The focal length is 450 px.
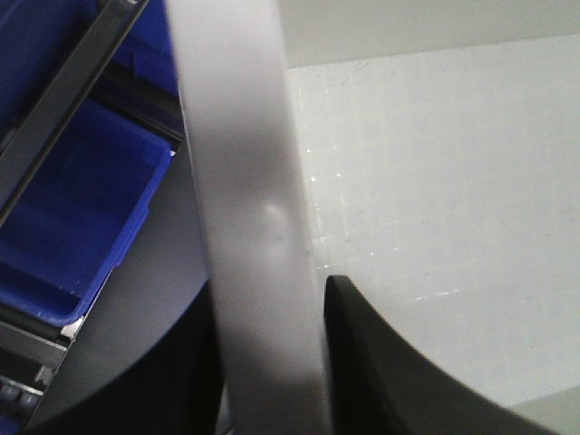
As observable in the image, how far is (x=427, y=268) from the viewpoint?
296 mm

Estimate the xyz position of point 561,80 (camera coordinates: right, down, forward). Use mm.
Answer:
(202, -84, 323)

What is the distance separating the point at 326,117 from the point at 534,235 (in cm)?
17.0

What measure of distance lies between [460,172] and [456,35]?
8.7cm

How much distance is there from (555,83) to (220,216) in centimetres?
33.2

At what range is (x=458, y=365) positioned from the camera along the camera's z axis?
0.307 m

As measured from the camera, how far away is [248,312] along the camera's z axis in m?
0.078

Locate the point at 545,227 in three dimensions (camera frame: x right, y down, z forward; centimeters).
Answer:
(18.7, 2.1, 31.8)

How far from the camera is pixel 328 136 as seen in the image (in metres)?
0.284

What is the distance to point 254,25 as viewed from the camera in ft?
0.239

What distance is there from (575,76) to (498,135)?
8.2 cm

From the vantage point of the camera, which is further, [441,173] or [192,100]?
[441,173]

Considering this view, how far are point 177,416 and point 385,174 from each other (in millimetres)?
247

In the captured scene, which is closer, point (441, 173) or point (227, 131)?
point (227, 131)

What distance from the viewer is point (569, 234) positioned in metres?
0.327

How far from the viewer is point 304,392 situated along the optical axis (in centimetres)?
8.0

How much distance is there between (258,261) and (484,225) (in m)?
0.269

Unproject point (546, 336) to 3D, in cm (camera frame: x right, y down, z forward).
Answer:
(19.0, 9.9, 32.0)

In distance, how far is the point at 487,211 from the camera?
30.5cm

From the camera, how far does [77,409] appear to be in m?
0.064
